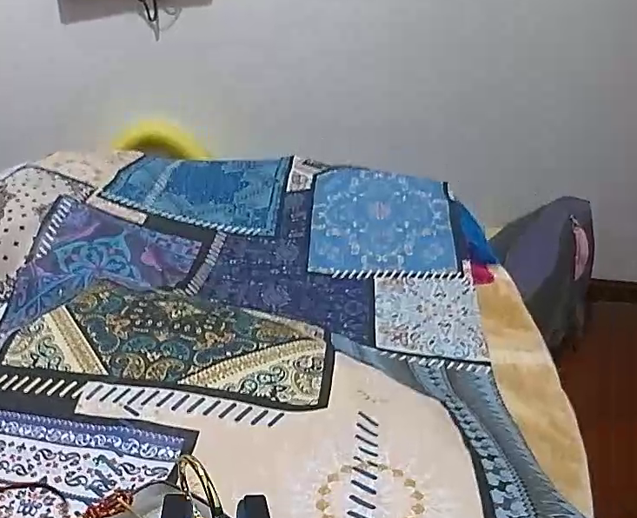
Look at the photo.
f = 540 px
Of the surface at (53, 95) and the surface at (450, 470), the lower depth value goes to the surface at (450, 470).
Checking the surface at (0, 197) against the surface at (332, 506), the farther from the camera turns out to be the surface at (0, 197).
The surface at (515, 275) lies at roughly 1.35 metres from the camera.
Between the surface at (609, 189) and the surface at (165, 12), the one more in the foreground is the surface at (165, 12).
Between the surface at (609, 189) and the surface at (450, 470), the distance is 1.56 metres.
Taking depth into account, the surface at (165, 12) and the surface at (53, 95) are 0.40 metres apart.
Straight-line distance, the surface at (332, 506) to the surface at (515, 275): 1.23 metres.
